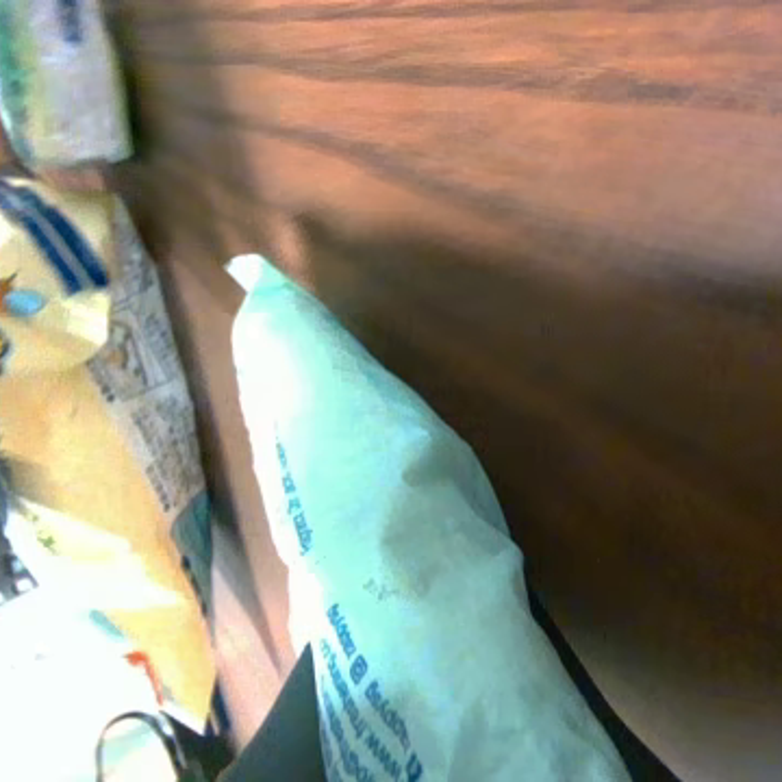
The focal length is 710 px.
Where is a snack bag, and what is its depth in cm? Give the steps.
Location: (51, 355)
Edges: (2, 181), (130, 639)
Size in pixels = √((130 - 2)² + (639 - 181)²) = 476 px
True size ≈ 15.5 cm
Distance from the camera = focal length · true size / size in pixels = 710 · 15.5 / 476 = 23.1 cm
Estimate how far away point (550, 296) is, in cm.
8.3
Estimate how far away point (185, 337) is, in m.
0.246
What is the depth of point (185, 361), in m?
0.257
